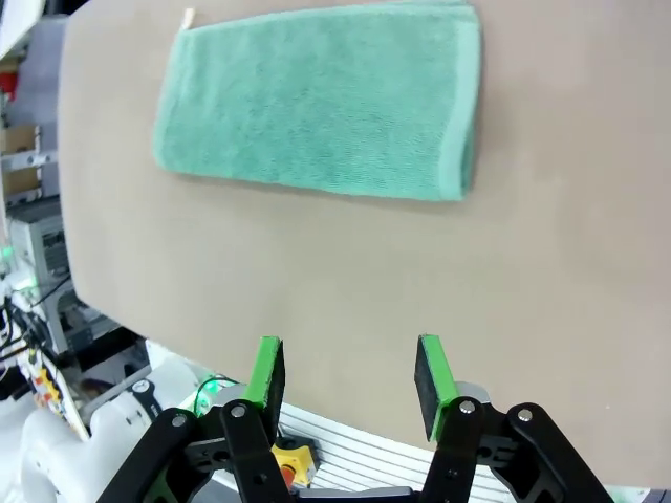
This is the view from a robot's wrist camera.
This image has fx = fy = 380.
What's the z-distance of the spot at pixel x=607, y=115 from the camera? 21.7 centimeters
Looking at this photo, what's the depth of the spot at pixel x=639, y=275? 23.1 centimeters
is the spot at pixel x=504, y=44 behind the spot at pixel x=78, y=55 depth-wise
(yes/no) no
Is the spot at pixel x=58, y=314 nearer to the camera than the spot at pixel x=489, y=146, or the other way round? the spot at pixel x=489, y=146
Along the viewing direction, how far away is the spot at pixel x=582, y=324? 26.3 centimeters
